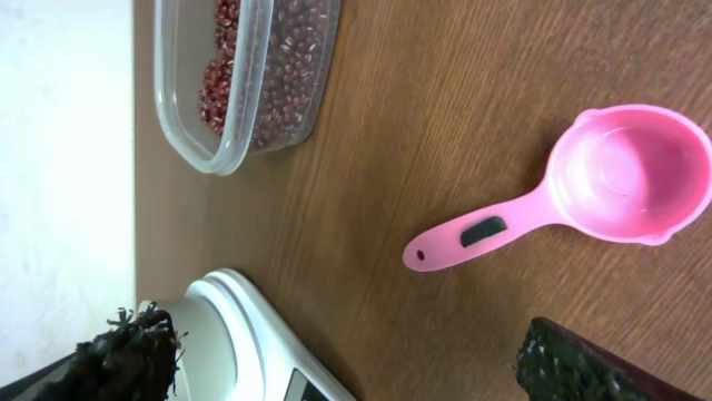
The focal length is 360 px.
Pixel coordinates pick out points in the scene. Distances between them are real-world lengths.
Based on this photo, what's the distance between point (601,265) and point (623,147)?
Answer: About 4.9 cm.
How far apart, point to point, are point (328,227) and point (268,300)?
Answer: 12.0 cm or so.
Looking at this photo, is point (328,227) or point (601,265) farther from where the picture was taken?
Answer: Point (328,227) is farther.
Is point (58,160) more remote from the camera than point (623,147)? Answer yes or no.
Answer: yes
is point (426,235) nearer to camera compared to point (268,300)
Answer yes or no.
Answer: yes
Please report the distance between the lens and point (478,72).
Answer: 17.2 cm, roughly.
